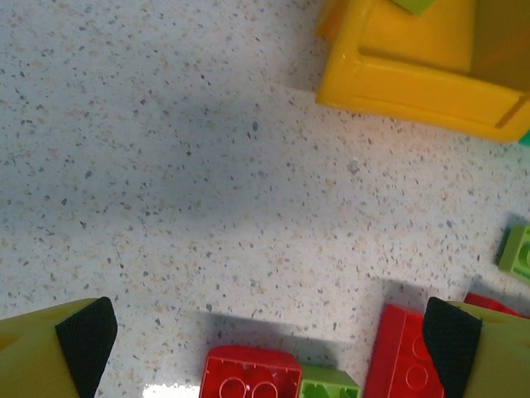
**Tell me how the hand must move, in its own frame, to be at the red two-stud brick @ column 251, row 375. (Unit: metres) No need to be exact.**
0.01 left; 0.08 down; 0.04 forward

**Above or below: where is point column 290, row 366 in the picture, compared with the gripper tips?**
below

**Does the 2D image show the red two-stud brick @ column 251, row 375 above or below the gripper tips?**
below

